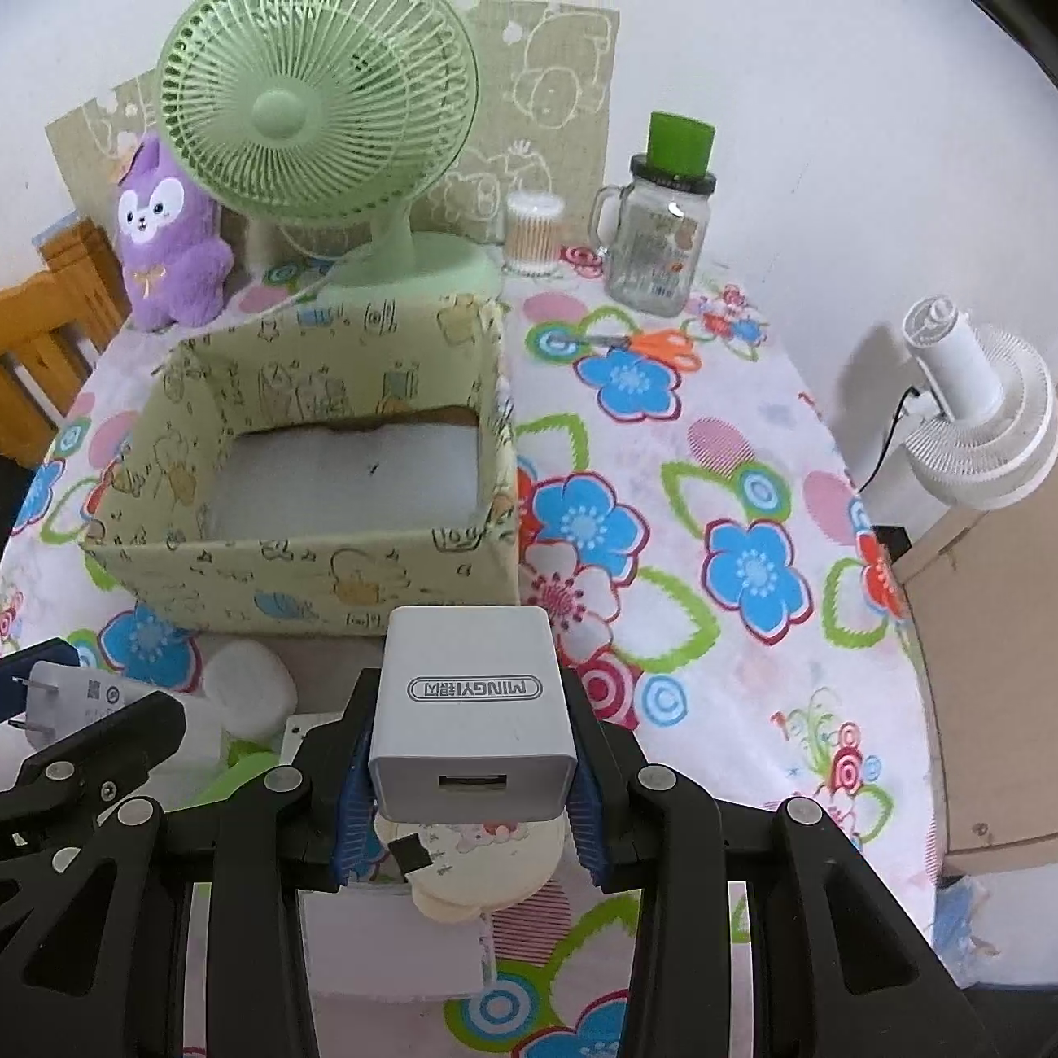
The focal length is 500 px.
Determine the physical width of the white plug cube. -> Around 3.7 cm, I'd say.
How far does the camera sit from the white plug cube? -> The white plug cube sits about 8.8 cm away.
